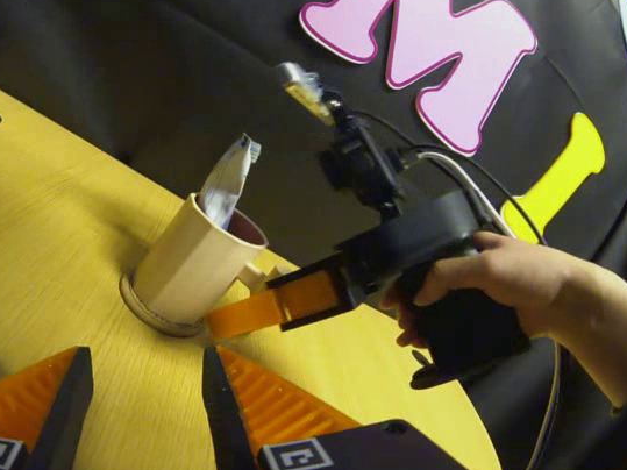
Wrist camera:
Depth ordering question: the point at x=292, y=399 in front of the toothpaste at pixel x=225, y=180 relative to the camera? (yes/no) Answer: Yes.
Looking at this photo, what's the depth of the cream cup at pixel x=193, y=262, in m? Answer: Close to 0.26 m.
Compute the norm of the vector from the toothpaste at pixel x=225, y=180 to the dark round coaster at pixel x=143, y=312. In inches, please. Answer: Looks like 5 in.
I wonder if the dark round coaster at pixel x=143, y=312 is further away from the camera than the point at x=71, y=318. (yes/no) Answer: Yes.
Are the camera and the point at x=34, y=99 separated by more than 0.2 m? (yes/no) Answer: Yes.
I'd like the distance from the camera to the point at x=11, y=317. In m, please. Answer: 0.16 m.
